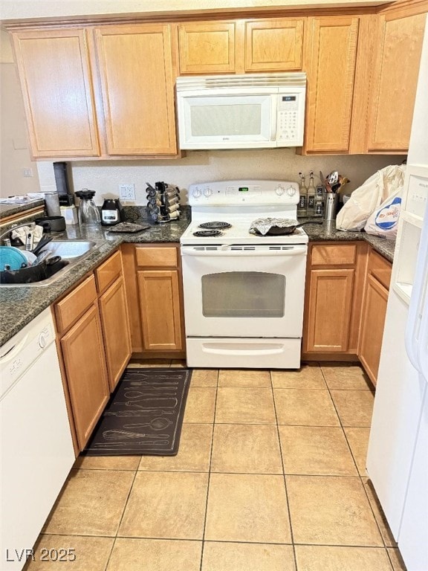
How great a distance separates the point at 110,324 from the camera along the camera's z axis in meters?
2.22

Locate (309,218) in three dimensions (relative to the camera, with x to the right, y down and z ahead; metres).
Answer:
(0.68, -0.48, 2.76)

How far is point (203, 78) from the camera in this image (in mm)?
2291

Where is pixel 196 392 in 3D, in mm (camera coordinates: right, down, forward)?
(-109, 669, 2402)

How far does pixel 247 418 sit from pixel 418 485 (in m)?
1.08

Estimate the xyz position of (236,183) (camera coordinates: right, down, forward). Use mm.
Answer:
(160, -723, 2730)

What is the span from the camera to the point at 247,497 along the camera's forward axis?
1.68m

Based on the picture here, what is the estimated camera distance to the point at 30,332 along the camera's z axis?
1.35 metres

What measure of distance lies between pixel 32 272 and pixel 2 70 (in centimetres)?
359

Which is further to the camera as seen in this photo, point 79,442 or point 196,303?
point 196,303

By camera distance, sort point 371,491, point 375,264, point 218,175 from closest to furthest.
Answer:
point 371,491, point 375,264, point 218,175

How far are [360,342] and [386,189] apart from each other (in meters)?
0.97

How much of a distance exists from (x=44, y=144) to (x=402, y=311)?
236 centimetres

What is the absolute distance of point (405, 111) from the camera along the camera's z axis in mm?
2186

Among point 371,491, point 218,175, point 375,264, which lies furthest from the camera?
point 218,175

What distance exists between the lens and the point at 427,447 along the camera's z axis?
113cm

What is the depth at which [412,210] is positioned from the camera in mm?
1304

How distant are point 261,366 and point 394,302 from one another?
4.32 ft

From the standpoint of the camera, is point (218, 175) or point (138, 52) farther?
point (218, 175)

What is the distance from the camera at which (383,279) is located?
2.12m

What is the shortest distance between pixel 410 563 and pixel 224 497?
2.40 ft

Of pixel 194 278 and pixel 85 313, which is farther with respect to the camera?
pixel 194 278

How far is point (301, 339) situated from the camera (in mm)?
2529
